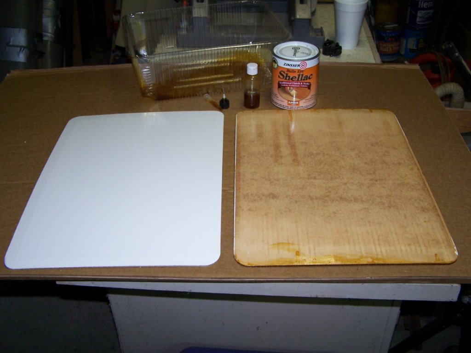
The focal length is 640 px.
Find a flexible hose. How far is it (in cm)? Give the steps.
Position in the image: (453, 93)
Edges: (439, 85), (464, 102)
Span in the image = sqrt((464 - 439)^2 + (102 - 85)^2) = 30 px
True span ≈ 8.0 cm
Distance from the camera = focal length * true span / span in the image = 640 * 8.0 / 30 = 170.7 cm
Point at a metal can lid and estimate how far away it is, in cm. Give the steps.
Position in the image: (295, 51)
Edges: (273, 50), (318, 51)
Span in the image = sqrt((318 - 273)^2 + (51 - 50)^2) = 45 px
True span ≈ 9.9 cm
Distance from the camera = focal length * true span / span in the image = 640 * 9.9 / 45 = 140.8 cm
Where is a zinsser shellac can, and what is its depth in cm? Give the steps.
Position in the image: (295, 75)
Edges: (292, 109), (297, 41)
Span in the image = sqrt((297 - 292)^2 + (109 - 41)^2) = 68 px
True span ≈ 14.6 cm
Distance from the camera = focal length * true span / span in the image = 640 * 14.6 / 68 = 137.4 cm
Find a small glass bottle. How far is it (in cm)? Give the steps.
Position in the image: (251, 87)
Edges: (251, 109), (252, 62)
Span in the image = sqrt((252 - 251)^2 + (109 - 62)^2) = 47 px
True span ≈ 10.4 cm
Distance from the camera = focal length * true span / span in the image = 640 * 10.4 / 47 = 141.6 cm
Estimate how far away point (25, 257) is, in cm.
115.4
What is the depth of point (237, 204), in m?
1.21
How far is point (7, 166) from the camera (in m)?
1.32
